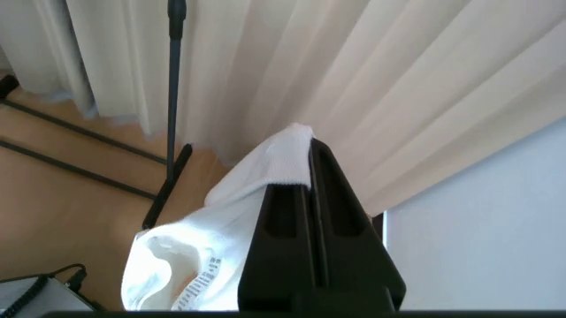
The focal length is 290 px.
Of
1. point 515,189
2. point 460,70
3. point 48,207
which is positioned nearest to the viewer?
point 460,70

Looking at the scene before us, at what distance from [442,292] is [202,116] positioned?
104.7 cm

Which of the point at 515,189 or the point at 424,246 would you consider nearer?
the point at 515,189

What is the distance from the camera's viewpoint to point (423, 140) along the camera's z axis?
94.5cm

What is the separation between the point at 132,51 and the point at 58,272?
74.8 centimetres

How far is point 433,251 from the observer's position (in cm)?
101.7

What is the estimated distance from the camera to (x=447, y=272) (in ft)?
3.051

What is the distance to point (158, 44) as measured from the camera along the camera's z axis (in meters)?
0.897

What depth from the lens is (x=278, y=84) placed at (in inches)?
35.72

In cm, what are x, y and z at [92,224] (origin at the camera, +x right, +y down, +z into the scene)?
(-67.8, 23.0, 101.4)

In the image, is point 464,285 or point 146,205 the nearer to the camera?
point 464,285

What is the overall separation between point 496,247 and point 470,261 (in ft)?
0.299

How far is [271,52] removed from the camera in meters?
0.787

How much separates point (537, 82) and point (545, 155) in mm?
213

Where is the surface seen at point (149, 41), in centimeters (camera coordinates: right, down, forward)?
(-40.6, -36.4, 86.7)

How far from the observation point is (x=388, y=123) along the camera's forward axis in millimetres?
919

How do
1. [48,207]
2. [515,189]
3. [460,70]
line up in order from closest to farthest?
[460,70]
[515,189]
[48,207]

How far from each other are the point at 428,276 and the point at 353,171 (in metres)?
0.461

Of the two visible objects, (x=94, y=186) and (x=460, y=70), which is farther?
(x=94, y=186)

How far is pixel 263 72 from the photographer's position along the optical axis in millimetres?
853

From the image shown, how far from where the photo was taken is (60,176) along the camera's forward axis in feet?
3.452

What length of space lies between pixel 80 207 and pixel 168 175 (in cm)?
32.4

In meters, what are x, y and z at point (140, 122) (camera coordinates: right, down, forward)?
(-0.600, -0.161, 1.204)
